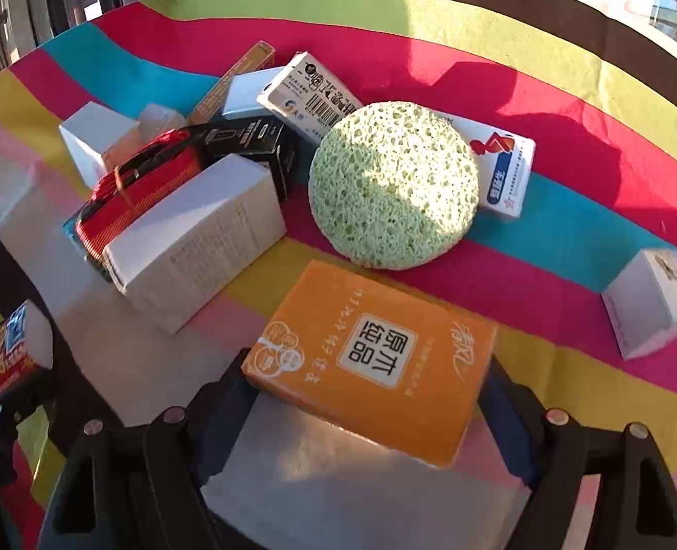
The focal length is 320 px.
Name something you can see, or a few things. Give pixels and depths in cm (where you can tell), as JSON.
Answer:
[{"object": "small white box", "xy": [654, 301]}, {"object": "green sponge", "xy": [393, 184], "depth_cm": 13.2}, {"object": "red box", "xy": [15, 347]}, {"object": "orange tissue pack", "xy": [373, 352], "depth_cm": 9.6}]

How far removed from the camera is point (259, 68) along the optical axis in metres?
0.191

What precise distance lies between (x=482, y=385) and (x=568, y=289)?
0.086 m

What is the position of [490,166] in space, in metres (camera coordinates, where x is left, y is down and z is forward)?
(-0.071, -0.052, 0.131)

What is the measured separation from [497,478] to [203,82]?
0.336 metres

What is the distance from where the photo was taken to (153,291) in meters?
0.118

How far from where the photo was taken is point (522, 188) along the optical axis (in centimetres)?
12.9

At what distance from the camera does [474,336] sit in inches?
3.85

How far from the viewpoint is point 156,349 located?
0.432 feet

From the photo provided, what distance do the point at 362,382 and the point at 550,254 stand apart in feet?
0.421

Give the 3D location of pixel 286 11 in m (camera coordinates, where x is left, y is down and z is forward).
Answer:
(0.051, -0.223, 0.196)

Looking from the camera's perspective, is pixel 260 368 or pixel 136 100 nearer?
pixel 260 368

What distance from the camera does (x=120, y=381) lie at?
0.121 meters

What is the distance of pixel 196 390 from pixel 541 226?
19.7 cm

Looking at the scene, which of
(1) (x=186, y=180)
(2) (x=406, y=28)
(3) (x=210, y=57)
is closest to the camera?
(1) (x=186, y=180)

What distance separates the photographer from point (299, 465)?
101 mm

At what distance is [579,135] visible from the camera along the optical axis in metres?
0.147

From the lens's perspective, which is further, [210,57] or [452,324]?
[210,57]
